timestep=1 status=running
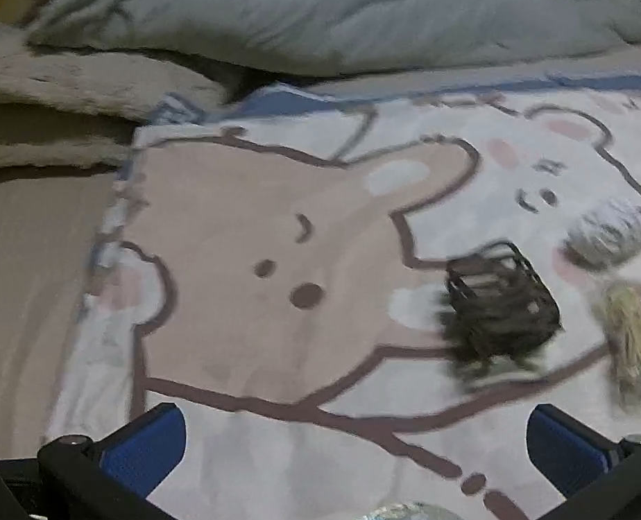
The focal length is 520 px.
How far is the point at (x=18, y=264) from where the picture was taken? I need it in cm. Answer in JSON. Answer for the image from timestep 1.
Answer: {"estimate_cm": 46.3}
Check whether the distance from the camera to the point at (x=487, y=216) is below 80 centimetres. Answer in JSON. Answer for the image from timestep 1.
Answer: {"estimate": true}
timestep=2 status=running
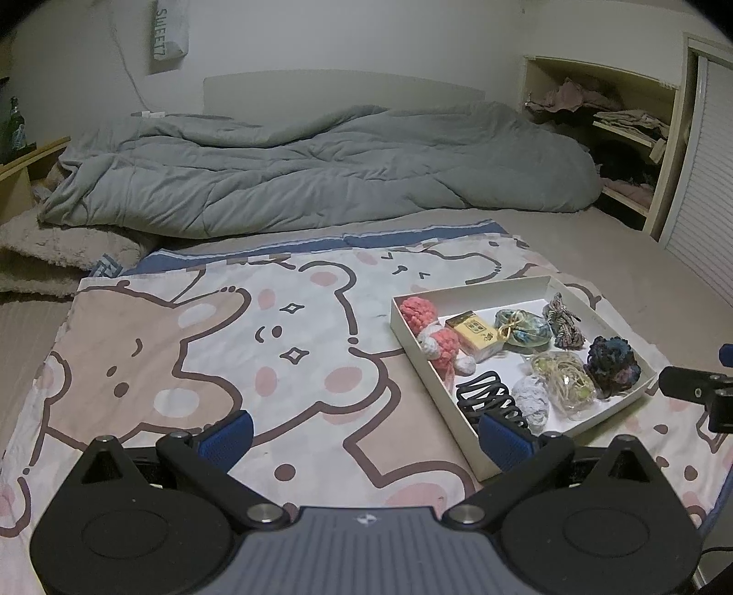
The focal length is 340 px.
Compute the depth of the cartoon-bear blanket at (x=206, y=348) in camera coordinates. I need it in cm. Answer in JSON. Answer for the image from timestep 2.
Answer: {"estimate_cm": 43.9}
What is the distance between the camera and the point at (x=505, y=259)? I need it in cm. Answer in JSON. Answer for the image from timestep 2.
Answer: {"estimate_cm": 66.1}
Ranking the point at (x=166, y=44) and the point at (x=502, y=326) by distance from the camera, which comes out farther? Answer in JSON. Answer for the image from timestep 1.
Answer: {"estimate": "point at (x=166, y=44)"}
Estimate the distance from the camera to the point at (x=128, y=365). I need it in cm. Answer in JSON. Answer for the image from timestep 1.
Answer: {"estimate_cm": 33.1}
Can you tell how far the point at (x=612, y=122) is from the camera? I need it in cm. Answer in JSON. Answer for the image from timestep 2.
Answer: {"estimate_cm": 88.2}
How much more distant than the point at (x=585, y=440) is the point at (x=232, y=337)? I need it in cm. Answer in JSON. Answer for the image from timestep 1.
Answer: {"estimate_cm": 25.9}
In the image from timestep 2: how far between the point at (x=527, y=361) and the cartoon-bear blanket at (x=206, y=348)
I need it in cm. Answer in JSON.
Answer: {"estimate_cm": 44.7}
